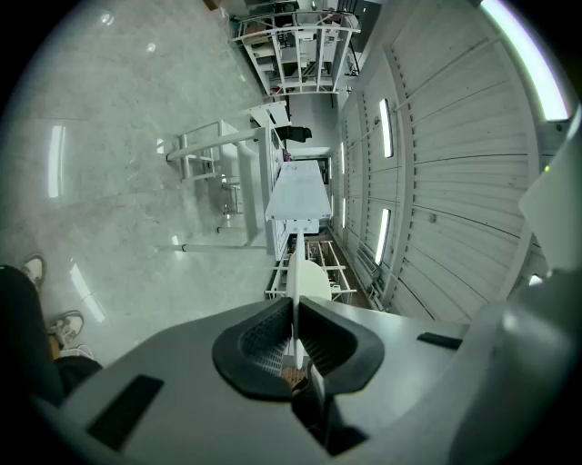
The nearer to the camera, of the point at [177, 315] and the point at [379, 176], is the point at [177, 315].
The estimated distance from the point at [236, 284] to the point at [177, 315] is 98 centimeters.
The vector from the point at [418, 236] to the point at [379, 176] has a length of 192 centimeters.
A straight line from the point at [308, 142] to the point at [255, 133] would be 505 centimeters long.
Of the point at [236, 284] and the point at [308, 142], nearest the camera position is the point at [236, 284].
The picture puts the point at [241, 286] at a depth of 187 centimeters.
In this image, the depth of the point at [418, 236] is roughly 190 centimeters.
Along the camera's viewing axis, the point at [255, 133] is 64 centimeters out.
